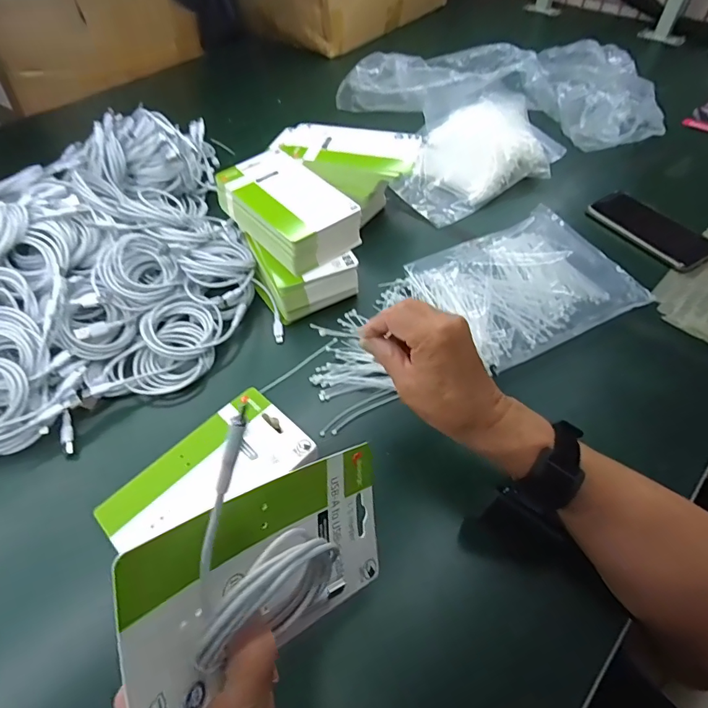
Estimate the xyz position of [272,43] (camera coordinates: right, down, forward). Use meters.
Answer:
(-0.192, -0.731, 1.041)

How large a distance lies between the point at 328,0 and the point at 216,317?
77.5 centimetres

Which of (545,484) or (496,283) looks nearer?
(545,484)

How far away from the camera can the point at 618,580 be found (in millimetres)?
341

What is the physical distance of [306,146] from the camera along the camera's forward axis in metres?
0.62

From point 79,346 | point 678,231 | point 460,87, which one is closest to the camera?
point 79,346

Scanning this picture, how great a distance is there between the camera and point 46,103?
2.991 ft

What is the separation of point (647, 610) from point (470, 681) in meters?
0.16

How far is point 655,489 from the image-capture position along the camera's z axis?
13.34 inches

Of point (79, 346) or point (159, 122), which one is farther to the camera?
point (159, 122)

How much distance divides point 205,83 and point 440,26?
2.030 feet

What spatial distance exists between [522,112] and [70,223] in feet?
2.46

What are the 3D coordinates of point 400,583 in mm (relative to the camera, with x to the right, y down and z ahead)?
(44, 218, 419)

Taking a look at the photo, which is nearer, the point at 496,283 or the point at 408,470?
the point at 408,470

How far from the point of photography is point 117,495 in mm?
396

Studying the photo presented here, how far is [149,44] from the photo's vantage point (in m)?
0.94

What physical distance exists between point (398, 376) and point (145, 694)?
25.8cm

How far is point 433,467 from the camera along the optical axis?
43.7 centimetres

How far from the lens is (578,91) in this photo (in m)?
0.73

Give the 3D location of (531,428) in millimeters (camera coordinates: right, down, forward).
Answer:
(140, 59, 347)

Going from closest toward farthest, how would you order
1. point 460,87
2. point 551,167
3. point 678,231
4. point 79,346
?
1. point 79,346
2. point 678,231
3. point 551,167
4. point 460,87

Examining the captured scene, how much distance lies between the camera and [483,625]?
1.292ft

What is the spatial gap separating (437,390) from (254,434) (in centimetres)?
19.0
